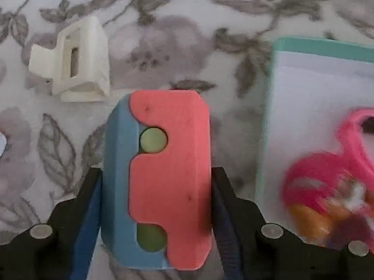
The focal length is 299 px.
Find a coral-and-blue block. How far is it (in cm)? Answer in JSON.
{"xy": [159, 178], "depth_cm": 10.3}
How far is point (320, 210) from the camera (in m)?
0.110
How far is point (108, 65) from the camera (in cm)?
20.4
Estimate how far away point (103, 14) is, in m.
0.226
